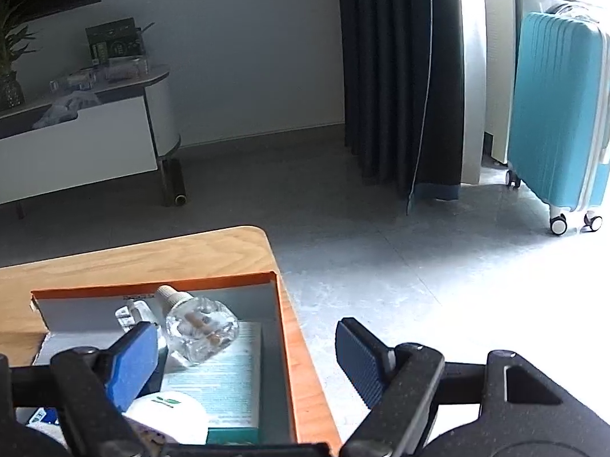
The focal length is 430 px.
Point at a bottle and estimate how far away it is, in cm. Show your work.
Location: (199, 326)
Edges: (165, 335), (216, 301)
Size in pixels = √((216 − 165)² + (335 − 301)²) = 61 px
Real size ≈ 4.4 cm
Depth = focal length × real size / size in pixels = 430 × 4.4 / 61 = 31.0 cm
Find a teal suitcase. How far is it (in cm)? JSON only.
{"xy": [570, 64], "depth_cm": 78.9}
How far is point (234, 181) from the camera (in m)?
1.486
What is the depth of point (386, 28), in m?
1.076
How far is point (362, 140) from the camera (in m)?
1.384
